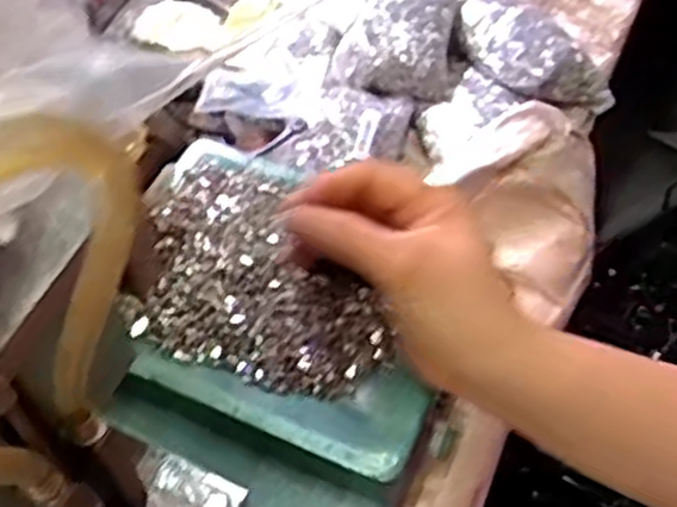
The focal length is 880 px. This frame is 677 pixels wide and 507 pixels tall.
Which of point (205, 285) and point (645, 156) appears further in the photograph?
point (645, 156)

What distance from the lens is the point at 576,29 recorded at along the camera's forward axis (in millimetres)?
669

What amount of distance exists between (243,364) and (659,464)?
201mm

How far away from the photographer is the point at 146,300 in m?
0.468

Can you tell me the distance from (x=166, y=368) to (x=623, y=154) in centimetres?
71.2

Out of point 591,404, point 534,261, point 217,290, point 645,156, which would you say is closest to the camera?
point 591,404

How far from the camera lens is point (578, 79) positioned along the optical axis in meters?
0.608

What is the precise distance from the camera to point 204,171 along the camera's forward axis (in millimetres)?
510

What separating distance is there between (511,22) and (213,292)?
300 millimetres

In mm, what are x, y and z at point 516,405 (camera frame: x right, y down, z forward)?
(81, 69, 405)

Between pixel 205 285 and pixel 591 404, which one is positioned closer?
pixel 591 404

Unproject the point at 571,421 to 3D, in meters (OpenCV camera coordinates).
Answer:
(0.105, 0.076, 0.403)

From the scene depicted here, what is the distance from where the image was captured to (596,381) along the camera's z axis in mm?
398

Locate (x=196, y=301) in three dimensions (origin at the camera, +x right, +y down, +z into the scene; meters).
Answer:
(-0.075, 0.025, 0.461)

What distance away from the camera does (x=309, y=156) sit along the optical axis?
0.569m

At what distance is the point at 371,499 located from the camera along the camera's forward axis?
43.1 cm

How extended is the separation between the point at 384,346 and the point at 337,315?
0.029m

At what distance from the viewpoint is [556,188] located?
561mm

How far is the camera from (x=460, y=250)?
15.68 inches

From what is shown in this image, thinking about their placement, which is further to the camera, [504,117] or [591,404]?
[504,117]

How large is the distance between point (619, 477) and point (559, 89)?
0.959ft

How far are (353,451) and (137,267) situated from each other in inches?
6.12

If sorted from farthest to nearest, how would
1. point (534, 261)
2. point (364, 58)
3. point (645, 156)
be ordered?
point (645, 156) → point (364, 58) → point (534, 261)
